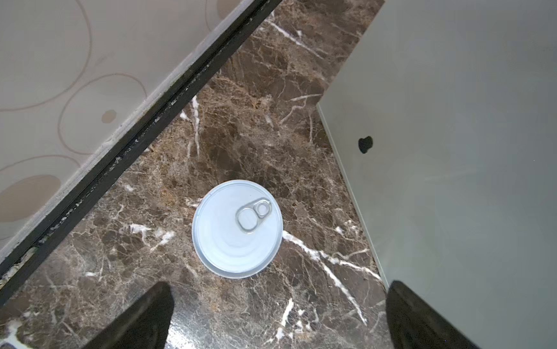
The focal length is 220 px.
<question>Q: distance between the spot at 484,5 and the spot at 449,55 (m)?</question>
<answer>approx 0.022 meters</answer>
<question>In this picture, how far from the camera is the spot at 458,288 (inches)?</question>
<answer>Maybe 5.9 inches.</answer>
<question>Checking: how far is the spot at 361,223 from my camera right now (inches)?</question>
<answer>It's roughly 10.2 inches from the lens.</answer>
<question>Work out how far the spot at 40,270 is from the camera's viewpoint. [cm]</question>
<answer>Estimated at 20.6 centimeters.</answer>
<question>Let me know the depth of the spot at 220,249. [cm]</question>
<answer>17.8 centimeters or so.</answer>
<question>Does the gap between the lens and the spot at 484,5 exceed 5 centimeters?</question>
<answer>yes</answer>
